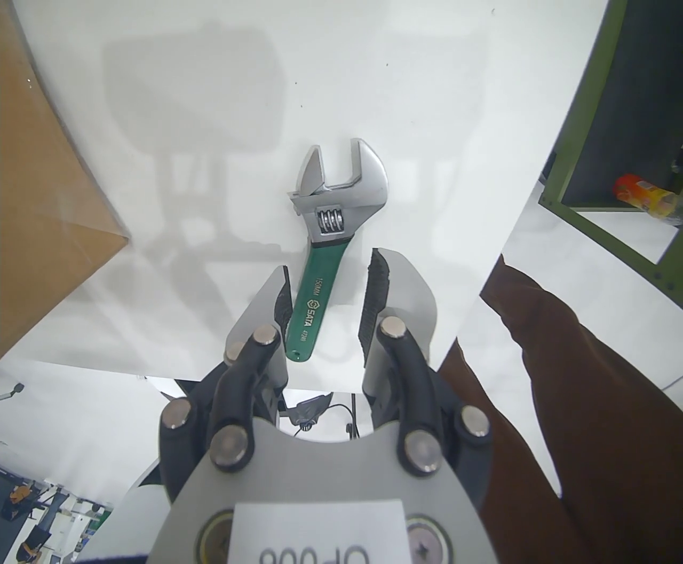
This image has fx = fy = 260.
lens-to-spot at pixel <248, 346> distance: 3 inches
far object the spot at pixel <354, 294> vs the green-handled adjustable wrench @ <333, 214>: the spot at pixel <354, 294>
camera proximity the spot at pixel <473, 170> vs the spot at pixel <358, 55>: the spot at pixel <358, 55>
the spot at pixel <85, 219> distance from the green-handled adjustable wrench @ <333, 214>: 5 inches
direct distance the spot at pixel <473, 170>–the spot at pixel <354, 294>: 4 inches
distance from camera to the spot at pixel <412, 13>: 3 inches
farther from camera (the spot at pixel <85, 219> vs the spot at pixel <230, 418>): the spot at pixel <85, 219>
